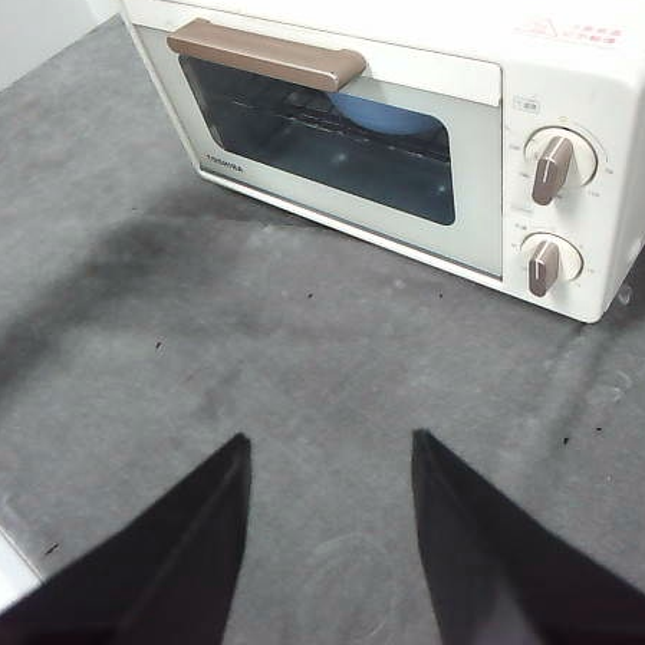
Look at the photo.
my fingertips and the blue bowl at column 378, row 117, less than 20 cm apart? no
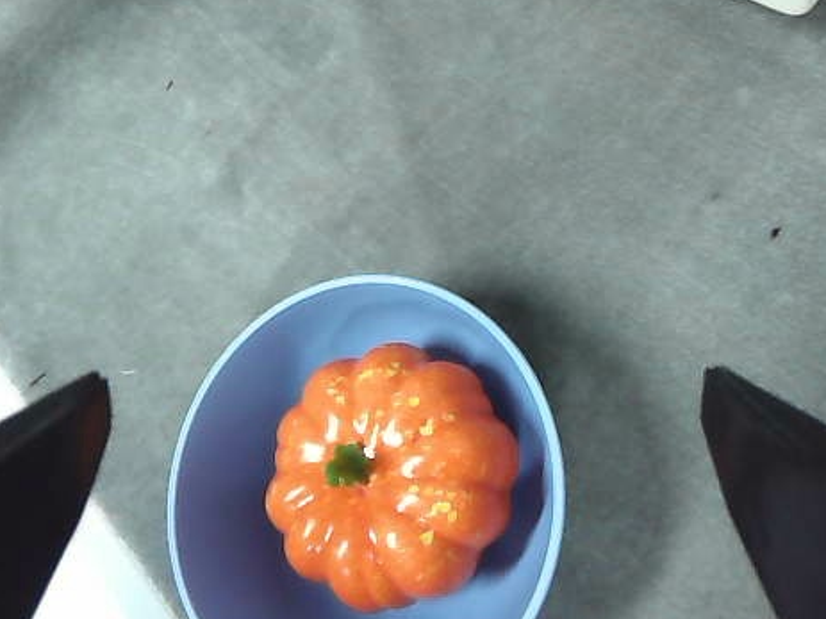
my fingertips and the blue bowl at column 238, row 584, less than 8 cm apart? no
